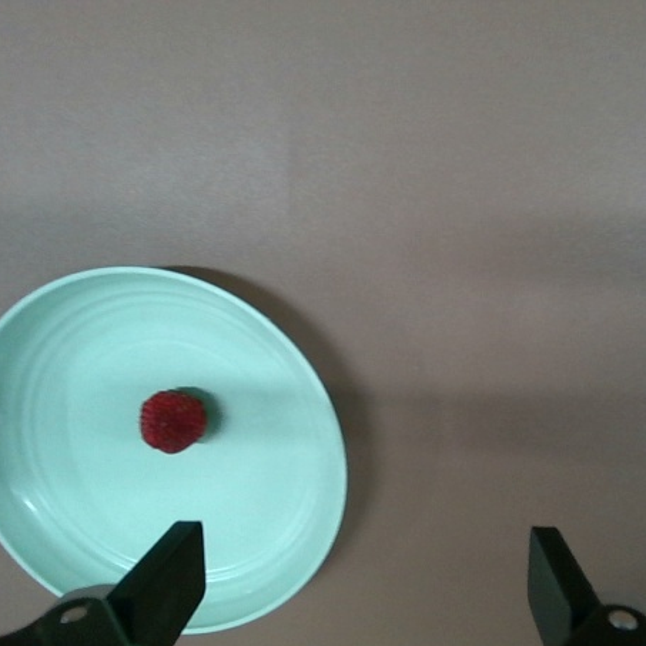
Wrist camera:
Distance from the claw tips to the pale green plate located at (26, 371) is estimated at 227 mm.
